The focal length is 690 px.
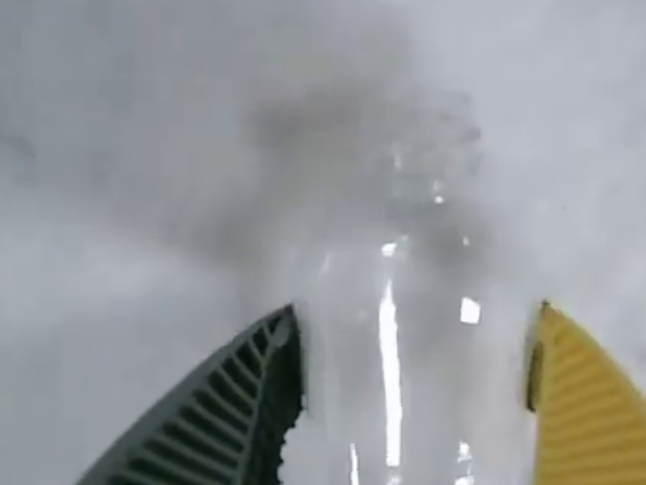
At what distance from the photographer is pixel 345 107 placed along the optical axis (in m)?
0.13

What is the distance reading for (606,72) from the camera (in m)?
0.12

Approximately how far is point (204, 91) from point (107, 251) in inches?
1.47

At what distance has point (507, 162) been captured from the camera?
130mm

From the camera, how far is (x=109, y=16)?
0.12m

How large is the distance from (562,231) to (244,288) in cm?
6.5

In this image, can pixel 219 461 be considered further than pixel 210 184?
No

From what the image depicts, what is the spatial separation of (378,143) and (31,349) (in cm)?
8.2

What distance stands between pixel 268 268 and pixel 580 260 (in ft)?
0.21

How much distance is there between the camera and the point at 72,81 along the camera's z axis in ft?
0.42

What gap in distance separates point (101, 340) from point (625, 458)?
0.10 m

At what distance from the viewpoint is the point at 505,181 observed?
131 millimetres

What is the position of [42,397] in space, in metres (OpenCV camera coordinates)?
(-0.058, 0.032, 0.150)

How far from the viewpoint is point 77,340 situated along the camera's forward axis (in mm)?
146

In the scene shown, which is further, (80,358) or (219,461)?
(80,358)

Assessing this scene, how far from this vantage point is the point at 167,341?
145mm

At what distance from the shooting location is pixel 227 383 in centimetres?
10.7

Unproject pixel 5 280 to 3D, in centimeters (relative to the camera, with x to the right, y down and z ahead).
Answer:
(-6.2, 0.7, 14.2)

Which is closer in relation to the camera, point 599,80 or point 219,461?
point 219,461

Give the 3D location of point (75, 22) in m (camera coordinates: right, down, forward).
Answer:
(-0.043, -0.039, 0.125)

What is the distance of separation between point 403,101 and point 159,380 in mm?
76
